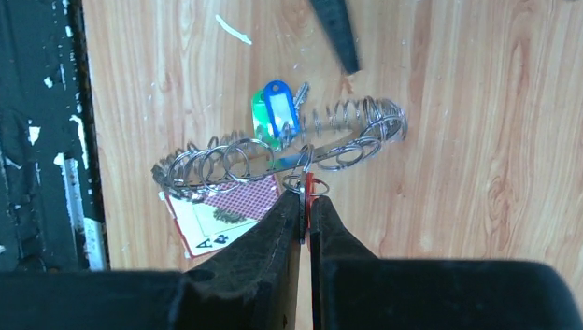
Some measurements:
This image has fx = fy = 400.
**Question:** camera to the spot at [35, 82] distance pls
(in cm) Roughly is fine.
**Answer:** Somewhere near 32 cm.

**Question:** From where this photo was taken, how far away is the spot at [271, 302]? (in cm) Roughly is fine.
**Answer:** It's roughly 6 cm from the lens.

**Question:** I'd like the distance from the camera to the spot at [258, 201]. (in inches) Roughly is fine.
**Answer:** I'd estimate 13 in.

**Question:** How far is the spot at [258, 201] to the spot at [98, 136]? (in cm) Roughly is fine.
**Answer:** Close to 14 cm.

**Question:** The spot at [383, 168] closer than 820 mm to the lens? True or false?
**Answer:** True

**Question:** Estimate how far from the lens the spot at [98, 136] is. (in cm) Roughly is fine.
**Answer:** Roughly 34 cm from the viewpoint.

